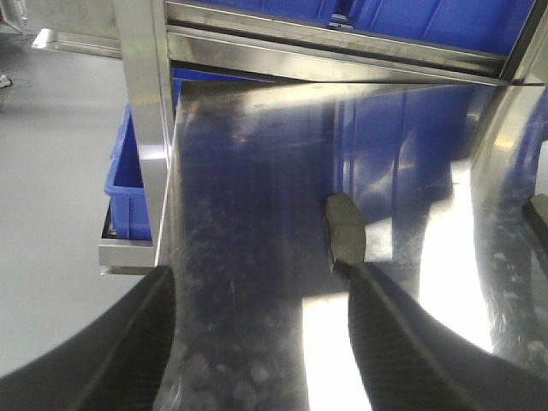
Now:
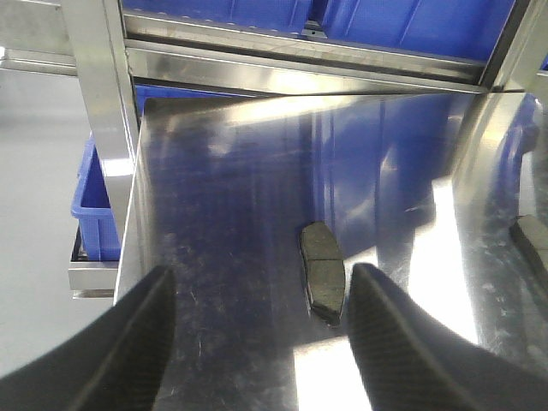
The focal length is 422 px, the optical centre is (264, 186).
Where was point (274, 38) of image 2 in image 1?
[303, 27]
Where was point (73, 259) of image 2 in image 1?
[103, 236]
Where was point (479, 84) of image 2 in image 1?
[499, 77]
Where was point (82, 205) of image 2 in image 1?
[115, 183]
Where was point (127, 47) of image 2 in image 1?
[168, 32]
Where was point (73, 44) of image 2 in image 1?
[119, 28]
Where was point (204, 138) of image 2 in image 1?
[235, 118]
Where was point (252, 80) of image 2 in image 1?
[280, 66]
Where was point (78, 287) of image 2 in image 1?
[106, 263]
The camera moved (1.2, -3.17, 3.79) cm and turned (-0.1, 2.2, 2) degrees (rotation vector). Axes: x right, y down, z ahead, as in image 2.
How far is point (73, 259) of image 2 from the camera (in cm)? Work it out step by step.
Match in image 1: (103, 236)
Lens distortion: small
Without the rotation = (103, 236) rotated by (0.1, -2.2, -2) degrees = (86, 242)
Shift in y = 242 - 259 = -17 px
Pixels from centre = 242 - 186 = 56 px
Depth = (focal length × move down - pixels from centre × move ahead) / shift = (422 × (-3.17) - 56 × 3.79) / (-17) = (-1337.74 - 212.24) / (-17) = -1549.98 / (-17) = 91.2 cm
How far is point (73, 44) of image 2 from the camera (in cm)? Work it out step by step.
Match in image 1: (119, 28)
Lens distortion: small
Without the rotation = (119, 28) rotated by (0.1, -2.2, -2) degrees = (95, 30)
Shift in x = 95 - 73 = 22 px
Pixels from centre = 95 - 264 = -169 px
Depth = (focal length × move right - pixels from centre × move ahead) / shift = (422 × 1.2 - (-169) × 3.79) / 22 = (506.4 - (-640.51)) / 22 = 1146.91 / 22 = 52.1 cm
